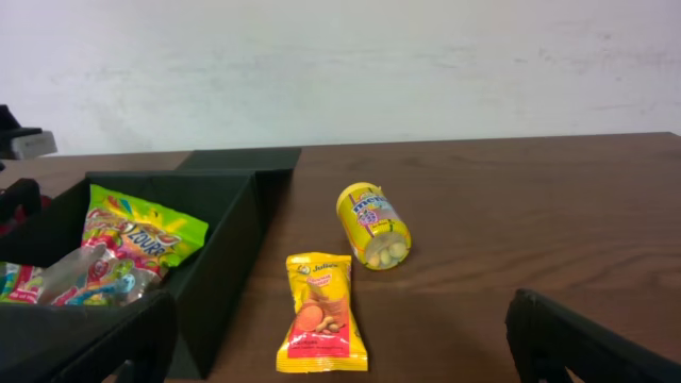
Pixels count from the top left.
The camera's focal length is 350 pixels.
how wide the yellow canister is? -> ~52 millimeters
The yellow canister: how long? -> ~95 millimeters
